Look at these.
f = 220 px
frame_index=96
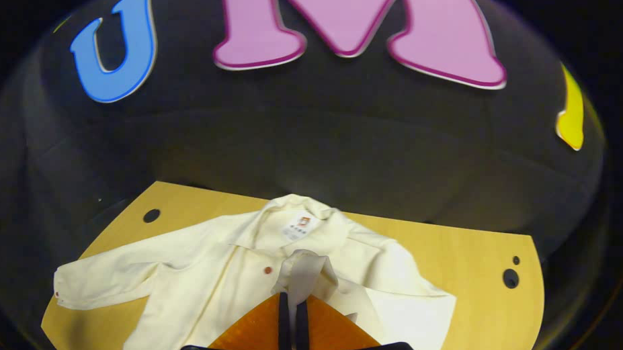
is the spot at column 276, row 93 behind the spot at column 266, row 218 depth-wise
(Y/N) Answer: N
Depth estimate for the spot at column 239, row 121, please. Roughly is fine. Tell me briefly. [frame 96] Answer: Somewhere near 32 centimetres.
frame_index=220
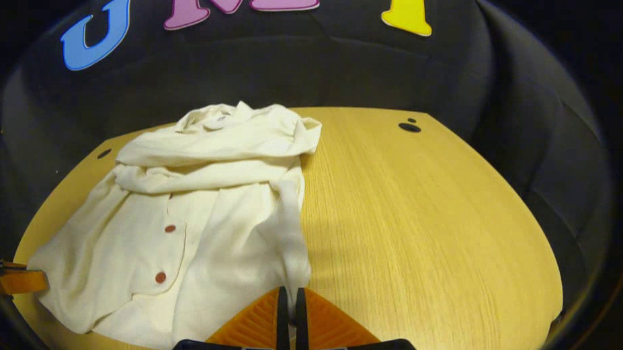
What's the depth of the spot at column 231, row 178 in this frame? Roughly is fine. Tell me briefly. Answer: Roughly 29 centimetres from the viewpoint.
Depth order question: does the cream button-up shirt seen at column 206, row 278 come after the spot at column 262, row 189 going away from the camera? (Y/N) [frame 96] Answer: N
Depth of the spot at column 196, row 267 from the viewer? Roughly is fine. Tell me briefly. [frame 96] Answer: It's about 30 centimetres away.
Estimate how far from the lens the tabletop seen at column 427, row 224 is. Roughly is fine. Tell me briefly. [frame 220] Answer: Its depth is about 24 centimetres.
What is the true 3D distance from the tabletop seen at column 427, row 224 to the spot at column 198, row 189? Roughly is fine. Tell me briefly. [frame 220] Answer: Roughly 32 centimetres.
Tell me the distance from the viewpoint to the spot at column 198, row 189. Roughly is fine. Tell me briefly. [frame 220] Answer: Estimated at 28 centimetres.
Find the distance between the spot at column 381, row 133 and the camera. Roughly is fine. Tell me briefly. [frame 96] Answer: Maybe 29 centimetres.
